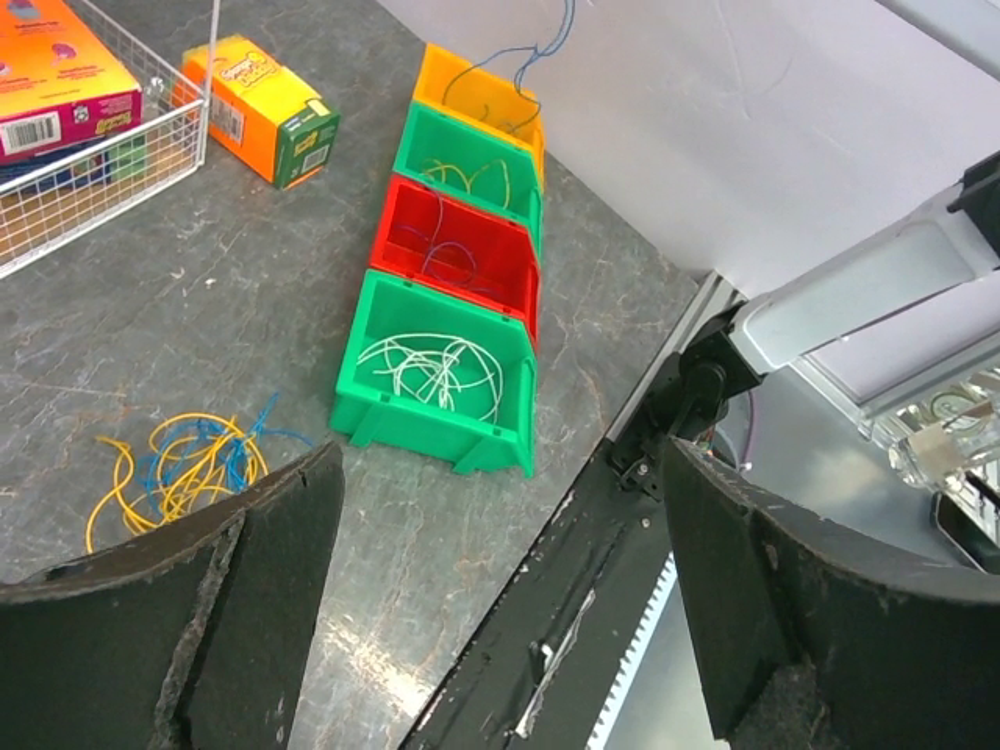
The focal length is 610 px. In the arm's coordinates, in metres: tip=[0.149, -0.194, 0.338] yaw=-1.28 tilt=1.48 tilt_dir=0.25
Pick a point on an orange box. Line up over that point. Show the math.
Orange box: at (67, 94)
Where the gripper would land: (296, 667)
Gap right in the picture ~ -0.225 m
Gap up in the picture ~ 0.315 m
Picture right, in the arm's axes = (cos(yaw), sin(yaw)) = (cos(-1.28), sin(-1.28)) = (0.287, -0.958)
Picture up, in the arm's axes = (-sin(yaw), cos(yaw)) = (0.958, 0.287)
Move = gap right * picture right + gap up * picture up = -0.225 * (0.287, -0.958) + 0.315 * (0.958, 0.287) = (0.237, 0.306) m
New position = tip + move = (0.149, -0.194) + (0.237, 0.306) = (0.386, 0.112) m
Length of the move = sqrt(0.237**2 + 0.306**2) = 0.387 m
Lined up before moving (within 0.02 m)? 0.387 >= 0.02, so no
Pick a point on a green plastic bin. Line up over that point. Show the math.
Green plastic bin: at (394, 305)
Where the gripper would land: (296, 667)
Gap right in the picture ~ 0.021 m
Gap up in the picture ~ 0.270 m
Picture right, in the arm's axes = (cos(yaw), sin(yaw)) = (cos(-1.28), sin(-1.28)) = (0.287, -0.958)
Picture up, in the arm's axes = (-sin(yaw), cos(yaw)) = (0.958, 0.287)
Move = gap right * picture right + gap up * picture up = 0.021 * (0.287, -0.958) + 0.270 * (0.958, 0.287) = (0.265, 0.057) m
New position = tip + move = (0.149, -0.194) + (0.265, 0.057) = (0.414, -0.137) m
Length of the move = sqrt(0.265**2 + 0.057**2) = 0.271 m
Lined up before moving (within 0.02 m)? 0.271 >= 0.02, so no
